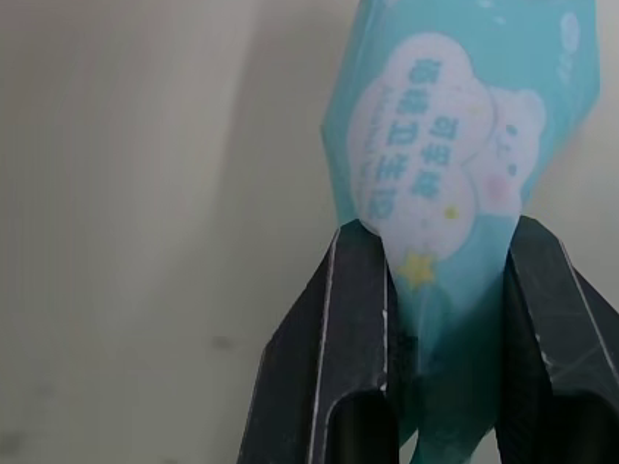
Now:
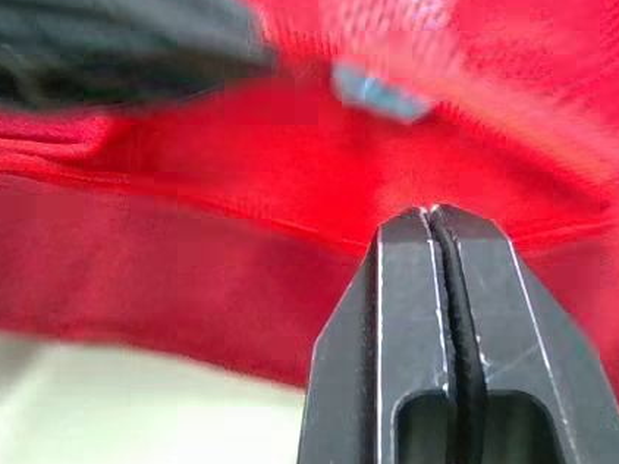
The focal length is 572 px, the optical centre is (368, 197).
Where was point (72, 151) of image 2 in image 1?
out of view
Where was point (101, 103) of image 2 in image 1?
out of view
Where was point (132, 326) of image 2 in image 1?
out of view
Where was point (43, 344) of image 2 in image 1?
out of view
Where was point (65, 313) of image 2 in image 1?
out of view
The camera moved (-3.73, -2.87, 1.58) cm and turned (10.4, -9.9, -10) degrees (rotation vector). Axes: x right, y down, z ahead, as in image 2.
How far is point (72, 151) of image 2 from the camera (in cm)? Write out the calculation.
In image 1: out of view, so can't triangulate
Estimated depth: about 13.0 cm
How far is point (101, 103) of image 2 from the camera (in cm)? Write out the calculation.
In image 1: out of view, so can't triangulate
Estimated depth: about 10.7 cm
